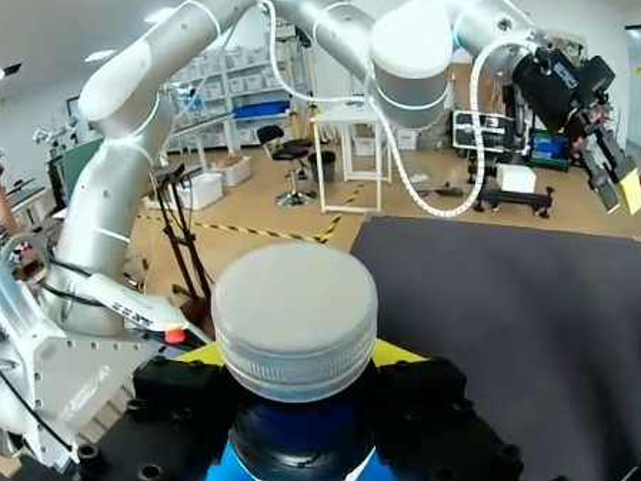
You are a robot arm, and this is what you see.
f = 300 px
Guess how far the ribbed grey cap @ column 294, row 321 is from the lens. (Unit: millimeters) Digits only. 71
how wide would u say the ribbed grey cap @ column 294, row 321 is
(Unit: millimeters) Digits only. 42
